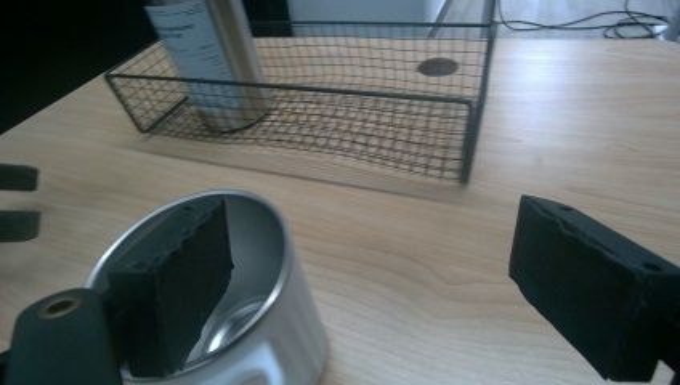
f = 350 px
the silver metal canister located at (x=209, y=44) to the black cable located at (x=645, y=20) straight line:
2231 millimeters
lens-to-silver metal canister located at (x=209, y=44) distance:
325 millimeters
